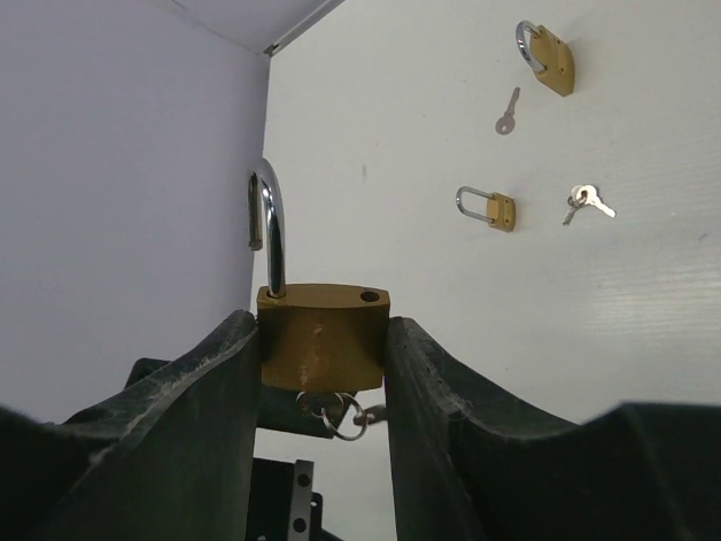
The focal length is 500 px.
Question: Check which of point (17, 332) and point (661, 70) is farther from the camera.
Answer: point (17, 332)

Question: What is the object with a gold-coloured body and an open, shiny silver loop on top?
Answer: A padlock

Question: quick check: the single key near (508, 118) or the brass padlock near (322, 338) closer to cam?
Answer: brass padlock

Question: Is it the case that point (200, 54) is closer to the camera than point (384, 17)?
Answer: no

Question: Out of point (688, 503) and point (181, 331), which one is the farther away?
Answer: point (181, 331)

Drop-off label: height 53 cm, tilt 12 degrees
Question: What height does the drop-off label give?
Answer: 53 cm

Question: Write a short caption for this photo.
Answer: A gripper holds an open brass padlock above a white surface with two more padlocks and some keys on it.

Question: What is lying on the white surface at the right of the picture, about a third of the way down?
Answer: It is a small set of silver keys on a ring.

